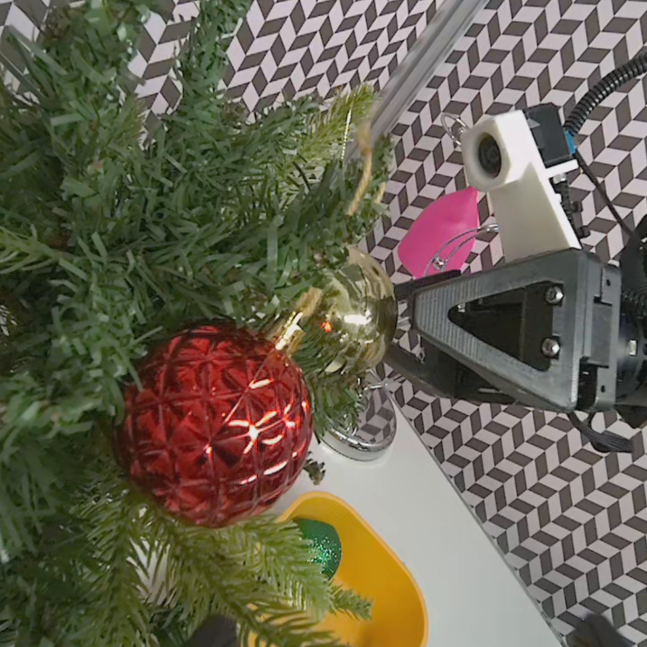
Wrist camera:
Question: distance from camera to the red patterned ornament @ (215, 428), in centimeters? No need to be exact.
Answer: 15

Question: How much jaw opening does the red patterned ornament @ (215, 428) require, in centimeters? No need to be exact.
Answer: 5

